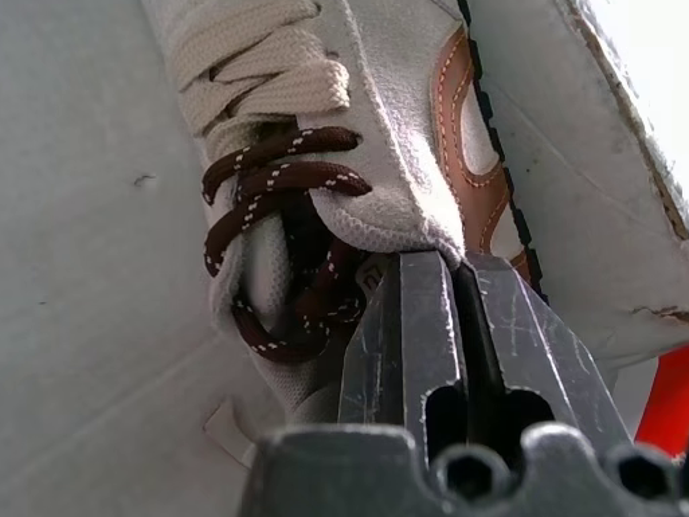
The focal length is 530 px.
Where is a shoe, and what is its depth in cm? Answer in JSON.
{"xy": [310, 32], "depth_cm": 9.8}
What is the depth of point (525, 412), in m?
0.064
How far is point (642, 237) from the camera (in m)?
0.117
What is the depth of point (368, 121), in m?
0.094
